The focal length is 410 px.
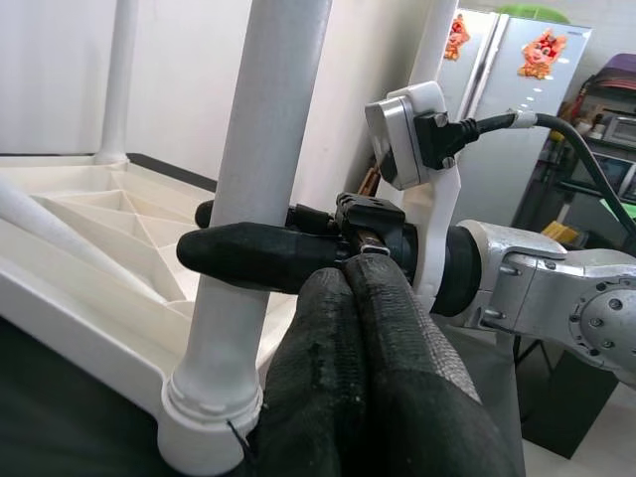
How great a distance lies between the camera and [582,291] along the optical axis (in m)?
0.192

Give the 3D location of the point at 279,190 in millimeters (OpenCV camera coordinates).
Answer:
(-17, -18, 155)

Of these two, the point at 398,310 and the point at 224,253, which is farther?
the point at 224,253

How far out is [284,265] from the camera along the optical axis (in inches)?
5.91

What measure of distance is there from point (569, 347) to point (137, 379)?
0.702 feet

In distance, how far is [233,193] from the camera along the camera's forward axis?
0.154m

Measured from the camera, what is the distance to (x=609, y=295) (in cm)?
19.1

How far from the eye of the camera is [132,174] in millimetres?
436

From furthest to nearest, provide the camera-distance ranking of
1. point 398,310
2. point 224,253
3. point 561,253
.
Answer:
point 561,253 > point 224,253 > point 398,310

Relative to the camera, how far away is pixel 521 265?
0.632 ft

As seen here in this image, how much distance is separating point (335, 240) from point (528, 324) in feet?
0.368

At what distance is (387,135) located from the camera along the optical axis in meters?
0.169

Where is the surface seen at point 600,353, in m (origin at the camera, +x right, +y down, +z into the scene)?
(0.135, 0.057, 0.198)

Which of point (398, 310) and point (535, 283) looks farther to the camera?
point (535, 283)

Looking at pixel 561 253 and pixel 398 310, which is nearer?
pixel 398 310

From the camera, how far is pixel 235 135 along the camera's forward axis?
0.149 m

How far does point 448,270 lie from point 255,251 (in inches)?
3.65

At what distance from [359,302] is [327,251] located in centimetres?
8.6

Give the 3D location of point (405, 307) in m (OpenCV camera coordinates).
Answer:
(0.013, 0.011, 0.066)

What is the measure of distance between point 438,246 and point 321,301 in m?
0.118

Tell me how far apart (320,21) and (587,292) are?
0.169 meters

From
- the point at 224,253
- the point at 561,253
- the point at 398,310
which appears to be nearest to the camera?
the point at 398,310

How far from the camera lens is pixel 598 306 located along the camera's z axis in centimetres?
19.1
